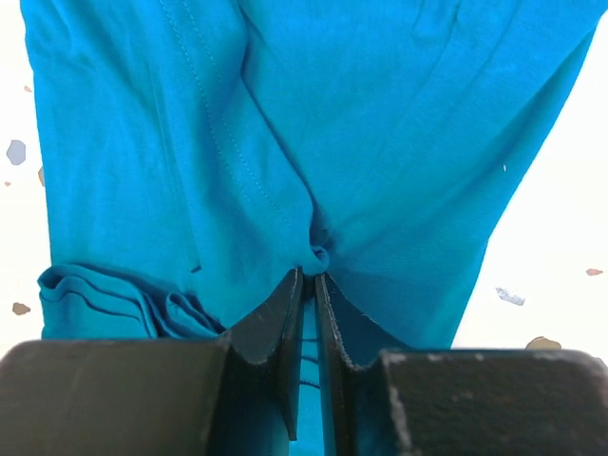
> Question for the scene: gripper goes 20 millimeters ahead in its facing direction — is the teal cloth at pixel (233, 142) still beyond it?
Yes
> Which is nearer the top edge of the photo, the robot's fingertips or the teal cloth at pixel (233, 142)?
The teal cloth at pixel (233, 142)
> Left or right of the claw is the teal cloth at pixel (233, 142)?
Left
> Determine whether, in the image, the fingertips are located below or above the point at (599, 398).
Above
